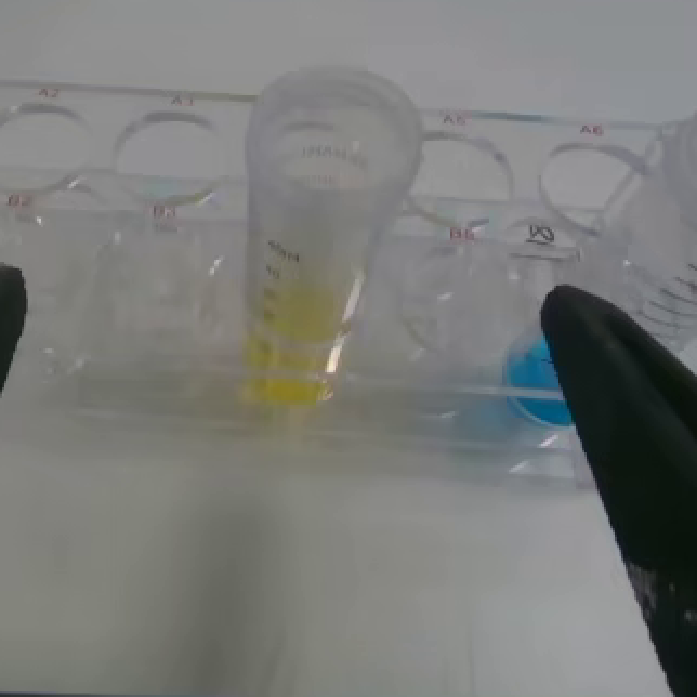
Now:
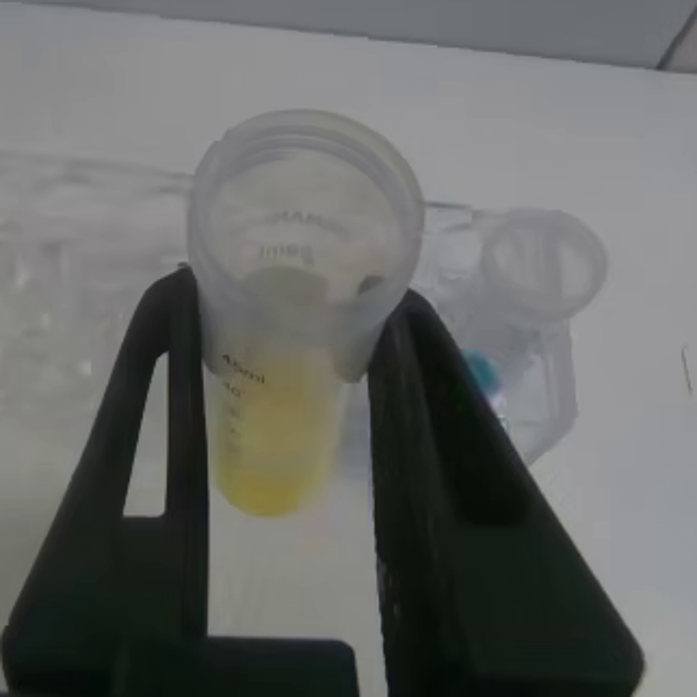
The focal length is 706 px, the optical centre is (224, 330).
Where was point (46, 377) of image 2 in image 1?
[24, 369]
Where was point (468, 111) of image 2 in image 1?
[519, 13]
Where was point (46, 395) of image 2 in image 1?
[26, 392]
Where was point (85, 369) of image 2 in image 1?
[74, 355]
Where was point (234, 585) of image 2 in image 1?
[291, 629]
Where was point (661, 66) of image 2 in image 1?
out of view
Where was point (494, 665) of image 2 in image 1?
on the gripper
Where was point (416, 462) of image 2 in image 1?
on the gripper
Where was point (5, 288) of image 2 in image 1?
out of view
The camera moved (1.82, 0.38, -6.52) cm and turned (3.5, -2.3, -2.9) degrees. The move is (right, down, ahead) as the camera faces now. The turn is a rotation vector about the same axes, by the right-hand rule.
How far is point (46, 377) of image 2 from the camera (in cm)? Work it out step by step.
In image 1: (24, 369)
Lens distortion: small
Corrected for the turn = (24, 369) rotated by (-3.5, 2.3, 2.9) degrees = (51, 402)
Parallax in y = 402 − 377 = 25 px
Pixels from centre = 402 − 330 = 72 px
Depth = (focal length × move down − pixels from centre × move ahead) ÷ parallax = (706 × 0.38 − 72 × (-6.52)) ÷ 25 = (268.28 − (-469.44)) ÷ 25 = 737.72 ÷ 25 = 29.5 cm
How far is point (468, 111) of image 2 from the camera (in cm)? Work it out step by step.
In image 1: (519, 13)
Lens distortion: small
Corrected for the turn = (519, 13) rotated by (-3.5, 2.3, 2.9) degrees = (560, 74)
Parallax in x = 560 − 468 = 92 px
Pixels from centre = 560 − 224 = 336 px
Depth = (focal length × move right − pixels from centre × move ahead) ÷ parallax = (706 × 1.82 − 336 × (-6.52)) ÷ 92 = (1284.92 − (-2190.72)) ÷ 92 = 3475.64 ÷ 92 = 37.8 cm
